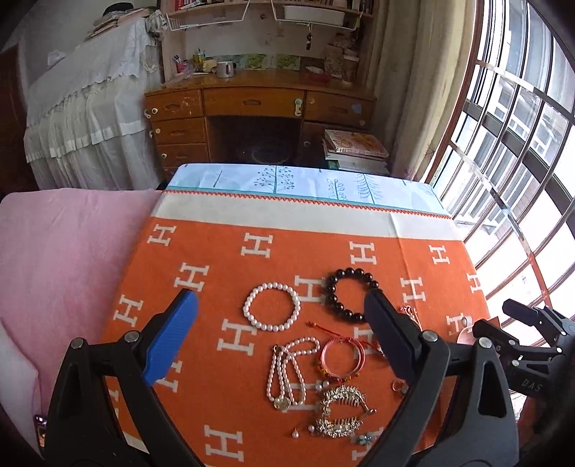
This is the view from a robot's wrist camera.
Of the spot at (141, 162) and the spot at (181, 280), nearest the camera position is the spot at (181, 280).
In this image, the depth of the spot at (325, 70) is roughly 114.6 cm.
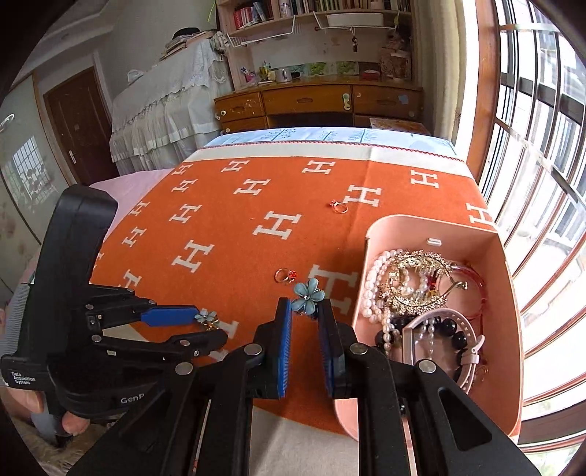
Of the spot at (316, 303) and the spot at (378, 227), nearest the camera position is the spot at (316, 303).
In this image, the depth of the spot at (364, 296) is roughly 17.3 cm.
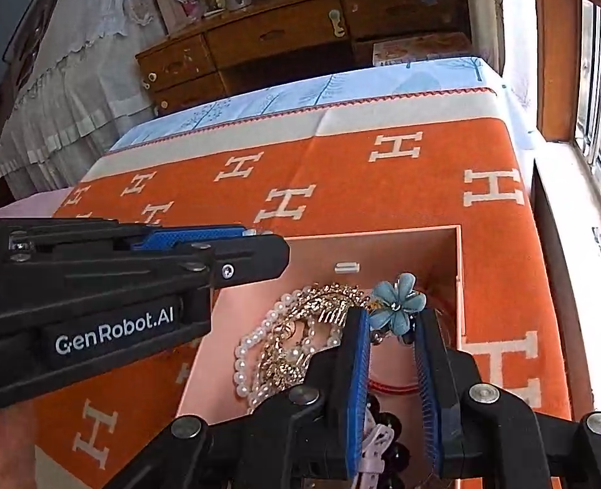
Of the spot at (144, 38) and the spot at (377, 213), nearest the camera position is the spot at (377, 213).
In this image, the depth of the spot at (560, 379) is roughly 15.0 cm.
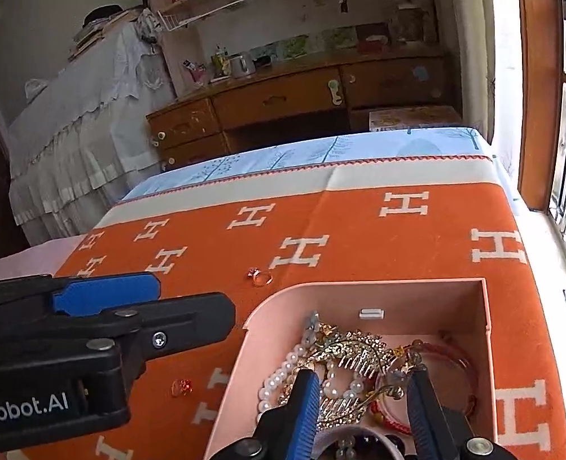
Of the spot at (349, 139) and the spot at (308, 204), nearest the camera position is the spot at (308, 204).
In this image, the depth of the spot at (481, 193) is roughly 30.8 cm.
